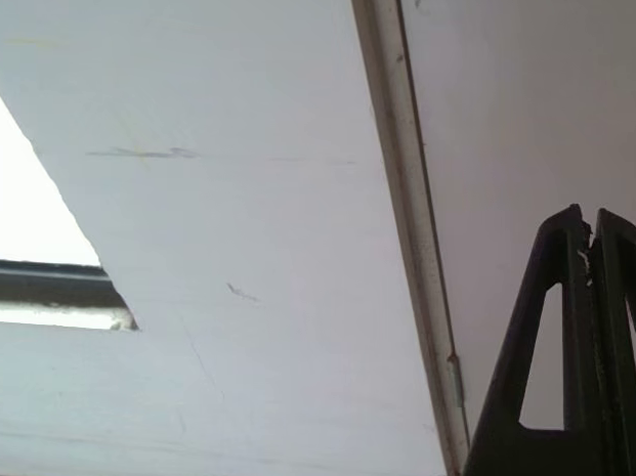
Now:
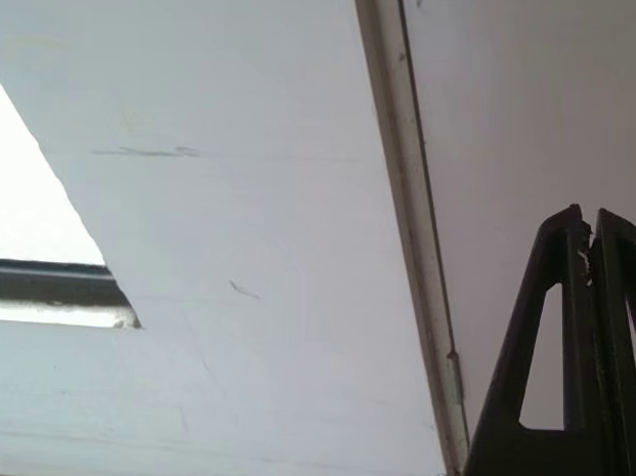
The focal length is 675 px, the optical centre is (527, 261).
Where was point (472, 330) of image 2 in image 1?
[472, 332]
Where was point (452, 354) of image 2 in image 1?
[452, 357]
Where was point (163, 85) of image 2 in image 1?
[157, 86]
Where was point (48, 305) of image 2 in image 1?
[44, 307]
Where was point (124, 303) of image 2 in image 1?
[121, 305]
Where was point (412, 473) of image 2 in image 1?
[412, 474]
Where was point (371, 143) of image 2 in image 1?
[369, 145]
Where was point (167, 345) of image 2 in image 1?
[164, 347]
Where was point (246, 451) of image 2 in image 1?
[245, 453]
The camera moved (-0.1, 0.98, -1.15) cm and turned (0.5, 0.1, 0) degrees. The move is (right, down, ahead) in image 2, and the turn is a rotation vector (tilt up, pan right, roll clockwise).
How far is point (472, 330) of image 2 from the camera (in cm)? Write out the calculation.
Match in image 1: (472, 332)
Lens distortion: small
Corrected for the turn = (472, 332) rotated by (-0.5, -0.1, 0) degrees = (471, 338)
Parallax in y = 338 - 330 = 8 px, too small to triangulate
Depth by eye ≈ 90.7 cm
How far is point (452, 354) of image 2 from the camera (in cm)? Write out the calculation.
Match in image 1: (452, 357)
Lens distortion: small
Corrected for the turn = (452, 357) rotated by (-0.5, -0.1, 0) degrees = (451, 363)
Parallax in y = 363 - 354 = 9 px, too small to triangulate
Depth by eye ≈ 94.3 cm
